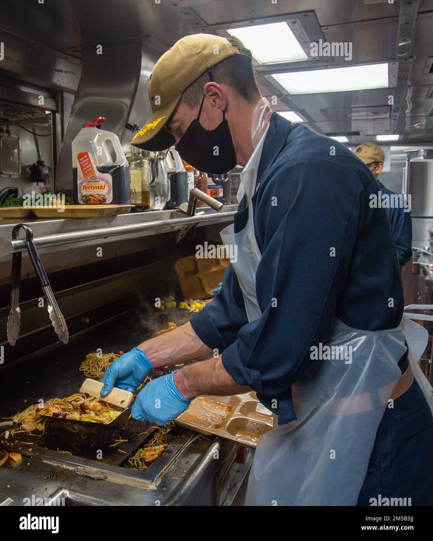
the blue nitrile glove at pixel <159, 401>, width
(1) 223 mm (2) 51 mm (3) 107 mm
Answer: 3
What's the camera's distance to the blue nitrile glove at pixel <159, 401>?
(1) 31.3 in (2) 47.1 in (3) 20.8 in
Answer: 2
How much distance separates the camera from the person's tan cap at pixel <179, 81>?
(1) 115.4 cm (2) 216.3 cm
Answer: 1
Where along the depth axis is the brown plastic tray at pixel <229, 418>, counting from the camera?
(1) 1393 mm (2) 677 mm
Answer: 1
